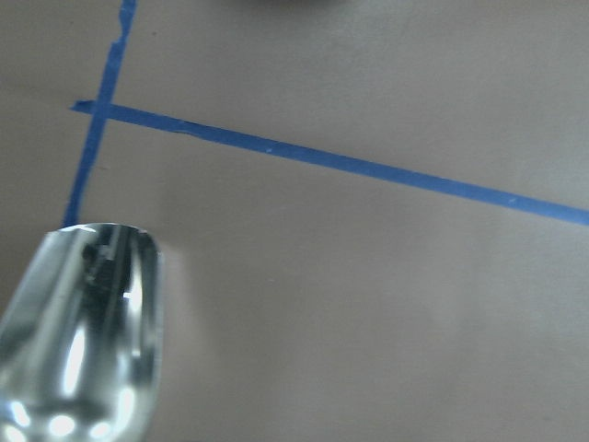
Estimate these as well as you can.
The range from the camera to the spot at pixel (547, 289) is 294 mm.
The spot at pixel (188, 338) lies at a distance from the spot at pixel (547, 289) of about 247 mm.
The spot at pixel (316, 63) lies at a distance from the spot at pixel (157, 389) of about 242 mm.
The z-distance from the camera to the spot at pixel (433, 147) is 294 mm.
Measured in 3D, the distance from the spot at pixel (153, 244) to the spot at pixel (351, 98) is 166 mm.
